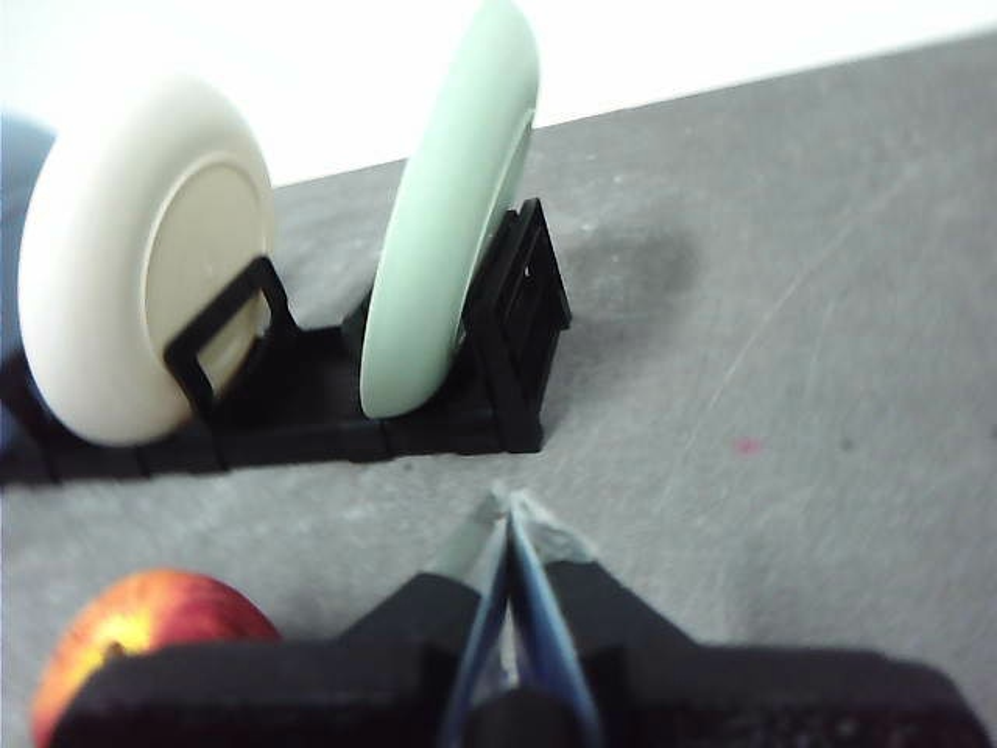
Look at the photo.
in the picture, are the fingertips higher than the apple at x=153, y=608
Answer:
Yes.
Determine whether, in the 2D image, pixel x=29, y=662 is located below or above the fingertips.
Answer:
Pixel x=29, y=662 appears below the fingertips in the 2D image.
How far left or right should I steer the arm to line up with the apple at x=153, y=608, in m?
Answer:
Roughly 0.113 m to the left.
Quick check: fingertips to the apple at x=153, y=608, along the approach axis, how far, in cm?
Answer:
The apple at x=153, y=608 is 6.7 cm ahead.
